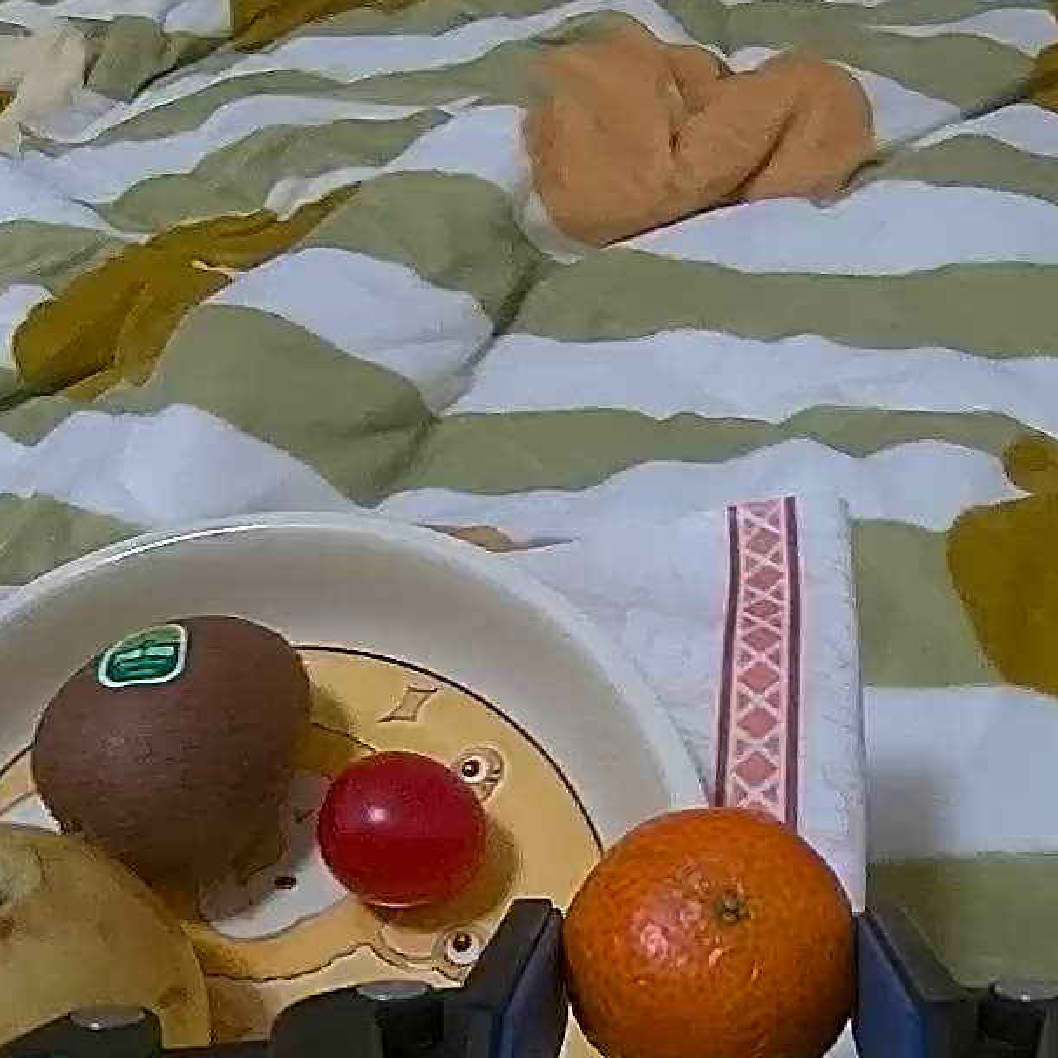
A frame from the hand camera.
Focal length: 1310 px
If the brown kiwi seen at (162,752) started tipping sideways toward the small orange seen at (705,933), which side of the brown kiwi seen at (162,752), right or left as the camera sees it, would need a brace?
right

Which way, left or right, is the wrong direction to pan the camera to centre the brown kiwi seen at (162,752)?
right

